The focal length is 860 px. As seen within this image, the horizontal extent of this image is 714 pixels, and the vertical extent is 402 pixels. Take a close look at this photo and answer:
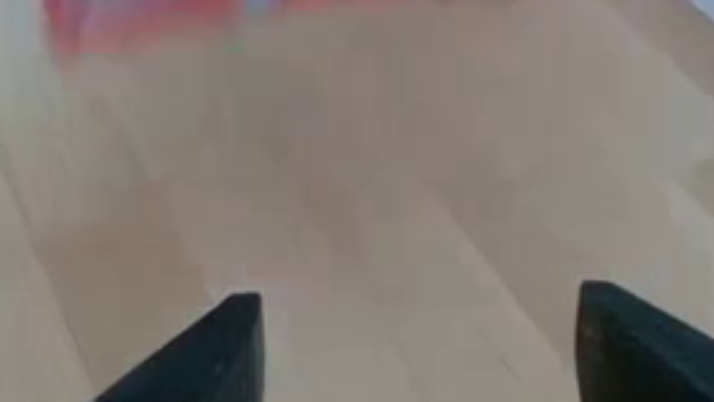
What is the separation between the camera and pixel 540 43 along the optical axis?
381 millimetres

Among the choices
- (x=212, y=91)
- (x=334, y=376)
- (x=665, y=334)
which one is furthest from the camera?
(x=212, y=91)

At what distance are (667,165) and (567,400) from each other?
0.119 meters

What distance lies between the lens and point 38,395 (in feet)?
0.846

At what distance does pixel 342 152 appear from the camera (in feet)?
1.089

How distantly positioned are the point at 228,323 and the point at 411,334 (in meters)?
0.192

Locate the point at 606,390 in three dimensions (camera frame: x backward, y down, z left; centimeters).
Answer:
(-9.5, 2.1, -2.7)

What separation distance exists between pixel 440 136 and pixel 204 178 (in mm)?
94

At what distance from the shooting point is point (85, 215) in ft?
0.992

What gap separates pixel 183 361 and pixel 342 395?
0.186 metres

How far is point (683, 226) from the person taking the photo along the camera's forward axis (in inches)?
12.71

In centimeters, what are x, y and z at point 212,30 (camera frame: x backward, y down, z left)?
(-36.7, -7.3, 6.2)

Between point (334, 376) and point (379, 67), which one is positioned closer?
point (334, 376)

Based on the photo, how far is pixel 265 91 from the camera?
349mm

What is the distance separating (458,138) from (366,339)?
0.328 ft

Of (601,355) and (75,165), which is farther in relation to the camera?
(75,165)

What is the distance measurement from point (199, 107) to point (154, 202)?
50mm

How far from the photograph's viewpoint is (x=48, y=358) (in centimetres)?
26.6

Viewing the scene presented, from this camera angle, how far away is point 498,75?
1.202 feet

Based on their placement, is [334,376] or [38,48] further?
[38,48]

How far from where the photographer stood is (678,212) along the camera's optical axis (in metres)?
0.327

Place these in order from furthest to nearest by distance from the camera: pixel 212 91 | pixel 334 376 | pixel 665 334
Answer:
pixel 212 91
pixel 334 376
pixel 665 334

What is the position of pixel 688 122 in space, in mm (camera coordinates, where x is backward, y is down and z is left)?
(-358, -32, -137)
